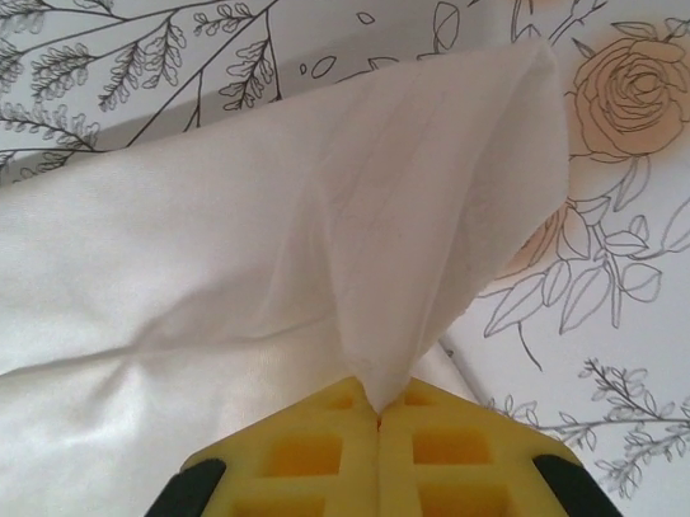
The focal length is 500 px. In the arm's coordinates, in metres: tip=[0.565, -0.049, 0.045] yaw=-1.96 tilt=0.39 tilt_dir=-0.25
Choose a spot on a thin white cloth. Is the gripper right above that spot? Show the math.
Thin white cloth: pixel (162, 291)
Spot straight below the gripper: (381, 357)
Offset right in the picture ~ -0.049 m
Offset up in the picture ~ 0.018 m
Picture right, in the arm's axes = (cos(yaw), sin(yaw)) = (cos(-1.96), sin(-1.96)) = (-0.379, -0.925)
Picture up, in the arm's axes = (-sin(yaw), cos(yaw)) = (0.925, -0.379)
Move = offset right * picture right + offset up * picture up = -0.049 * (-0.379, -0.925) + 0.018 * (0.925, -0.379) = (0.035, 0.039) m
New position = tip + move = (0.565, -0.049) + (0.035, 0.039) = (0.600, -0.010) m
Length of the move = sqrt(0.035**2 + 0.039**2) = 0.052 m
Lined up (within 0.02 m)? 0.052 >= 0.02, so no
